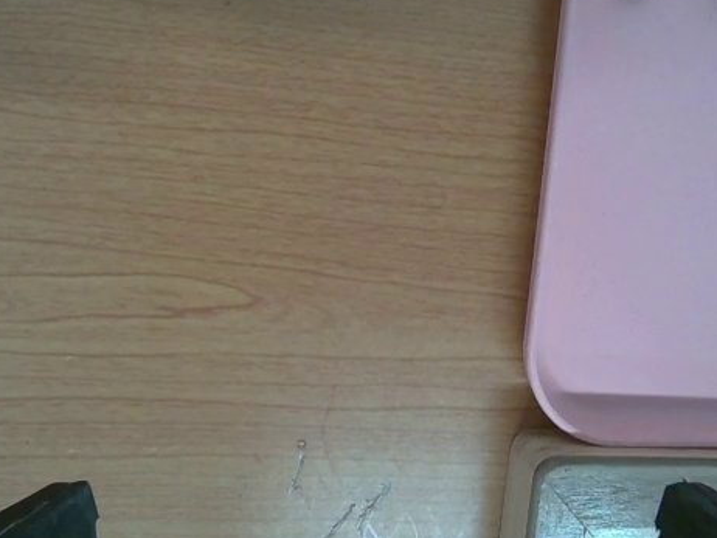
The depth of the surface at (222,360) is 0.195 m.
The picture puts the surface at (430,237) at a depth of 0.196 m.
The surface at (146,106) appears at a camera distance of 0.183 m.
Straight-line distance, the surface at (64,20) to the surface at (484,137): 0.128 m.
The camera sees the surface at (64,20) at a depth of 0.178 m.
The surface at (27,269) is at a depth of 0.185 m.
